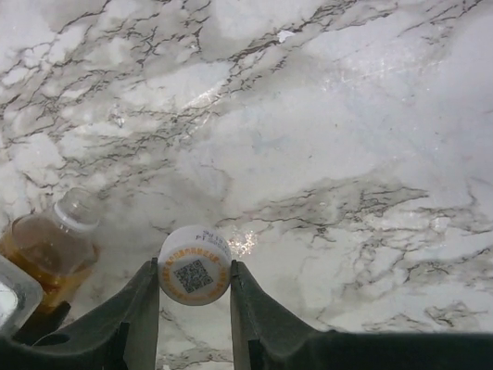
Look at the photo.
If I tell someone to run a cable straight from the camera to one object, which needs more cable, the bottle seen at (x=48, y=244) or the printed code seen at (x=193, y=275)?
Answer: the bottle
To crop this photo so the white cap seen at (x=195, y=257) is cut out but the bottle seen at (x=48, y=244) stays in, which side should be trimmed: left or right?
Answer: right
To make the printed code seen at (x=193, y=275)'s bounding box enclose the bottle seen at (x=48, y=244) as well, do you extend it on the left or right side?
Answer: left
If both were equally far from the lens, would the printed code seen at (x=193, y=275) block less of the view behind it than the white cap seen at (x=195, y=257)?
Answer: yes
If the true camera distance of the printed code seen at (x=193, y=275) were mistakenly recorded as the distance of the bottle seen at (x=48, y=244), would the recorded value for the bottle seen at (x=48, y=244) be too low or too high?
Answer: too low
